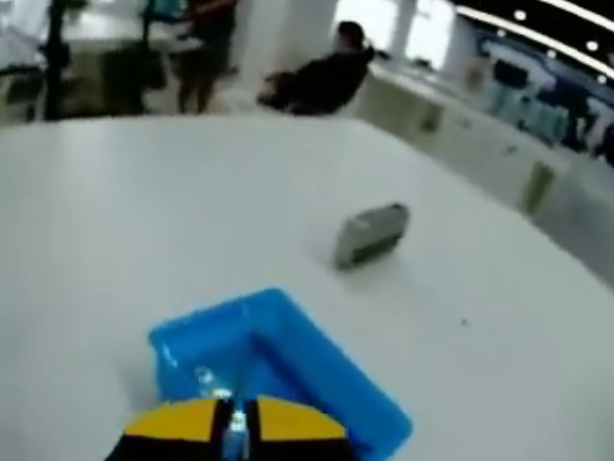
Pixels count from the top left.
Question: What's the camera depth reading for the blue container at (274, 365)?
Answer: 0.32 m

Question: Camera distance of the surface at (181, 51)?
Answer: 2.07 m

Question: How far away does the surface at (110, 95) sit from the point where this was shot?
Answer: 2.34 m

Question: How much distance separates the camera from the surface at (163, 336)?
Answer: 0.25 m

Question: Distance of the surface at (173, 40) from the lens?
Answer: 1.89 m

